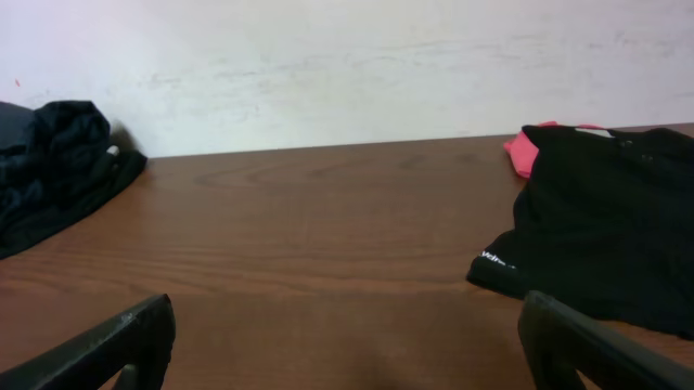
Input: How much do the fingers need to go left or right to get in line with the fabric at <596, 248>?
Output: Right: 9 inches.
Input: Find the distance between the fabric at <596, 248> and the camera.
Output: 13 inches.
